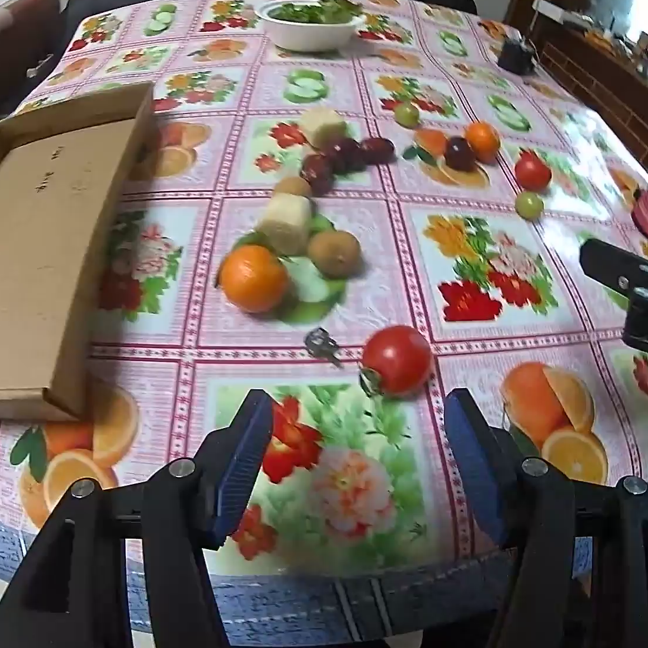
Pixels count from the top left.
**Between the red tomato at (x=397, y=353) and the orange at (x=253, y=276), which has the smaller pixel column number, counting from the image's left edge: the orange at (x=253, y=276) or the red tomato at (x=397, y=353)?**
The orange

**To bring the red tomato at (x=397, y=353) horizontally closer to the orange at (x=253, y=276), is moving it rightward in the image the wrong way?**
Yes

